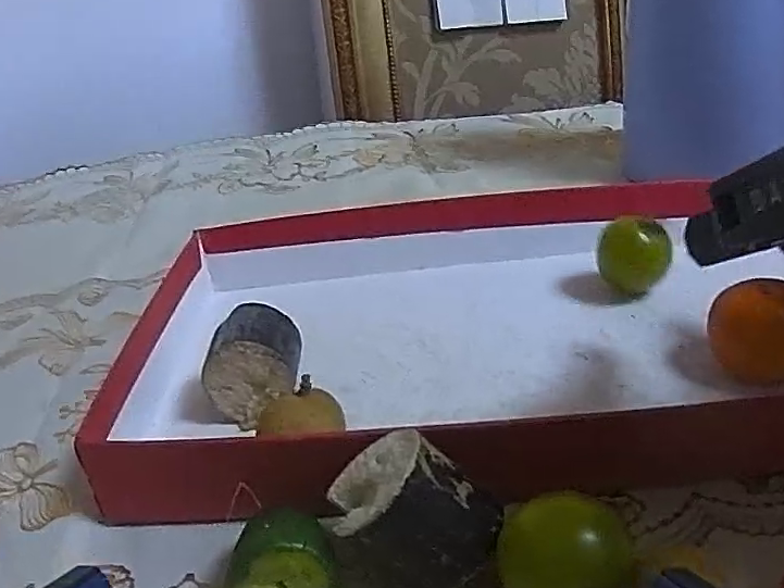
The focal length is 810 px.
Sweeping the blue kettle farther from the small yellow fruit at x=300, y=413: fingers go on which side of the blue kettle, right or left, in the camera view? left
Which direction, left or right as seen in the image, should the green fruit at x=635, y=255 be nudged to get it closer to the blue kettle? right
Would a gripper nudging the red tray at x=624, y=457 straight to the image's vertical midline push it right or left? left
To approach the green fruit at x=635, y=255 from the side away from the small yellow fruit at x=300, y=413, do I come in from the right or left, in the camera view? right
If a photographer sorted just the small yellow fruit at x=300, y=413 and the blue kettle into near and far layers, would the blue kettle go in the foreground or the background? the background
Which side of the red tray at x=624, y=457 do I nudge, right or left, so it ends up farther from the middle of the image? left
